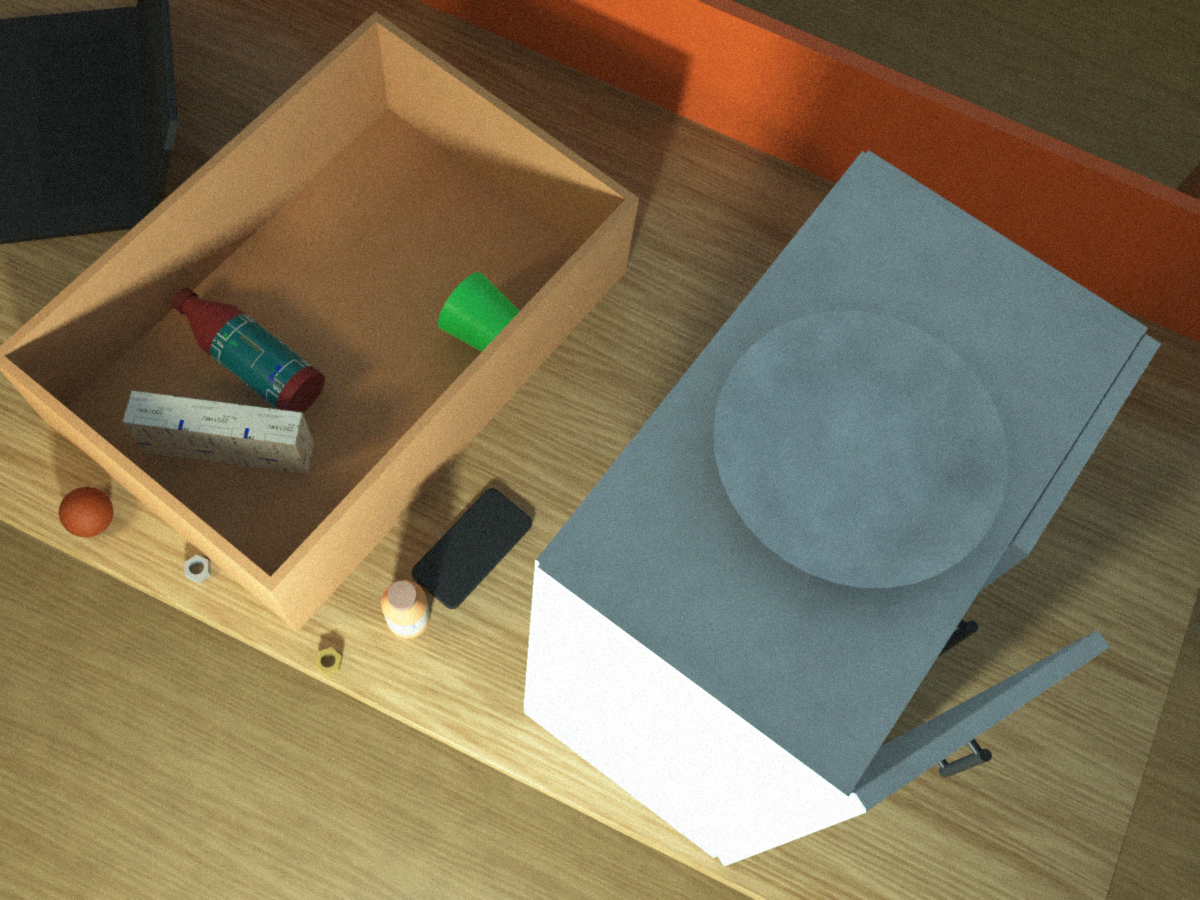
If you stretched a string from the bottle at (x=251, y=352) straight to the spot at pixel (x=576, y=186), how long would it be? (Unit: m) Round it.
0.4 metres.
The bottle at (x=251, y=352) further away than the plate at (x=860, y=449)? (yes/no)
Yes.
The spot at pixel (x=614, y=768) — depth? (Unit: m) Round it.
1.3 metres.
